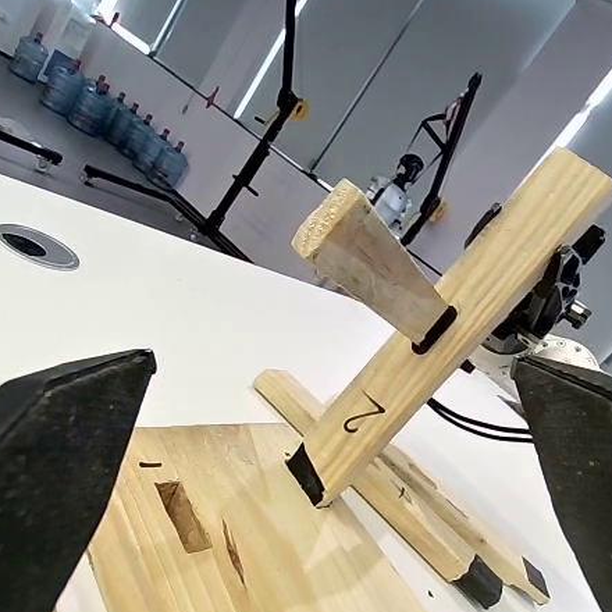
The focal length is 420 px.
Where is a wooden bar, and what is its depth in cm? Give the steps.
Location: (555, 205)
Edges: (300, 485), (590, 166)
Size in the image = √((590 - 300)² + (485 - 166)²) = 431 px
Real size ≈ 23.0 cm
Distance = focal length × real size / size in the image = 420 × 23.0 / 431 = 22.4 cm
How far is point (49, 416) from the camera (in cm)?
6.3
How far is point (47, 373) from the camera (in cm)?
7.0
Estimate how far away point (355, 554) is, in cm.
22.6
